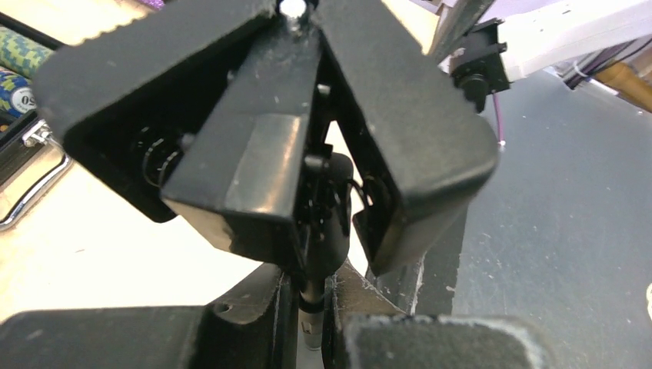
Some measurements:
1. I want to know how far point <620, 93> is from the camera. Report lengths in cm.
69.7
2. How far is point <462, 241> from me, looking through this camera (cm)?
43.6
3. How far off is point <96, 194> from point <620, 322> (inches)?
26.6
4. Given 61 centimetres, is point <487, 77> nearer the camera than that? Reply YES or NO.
YES
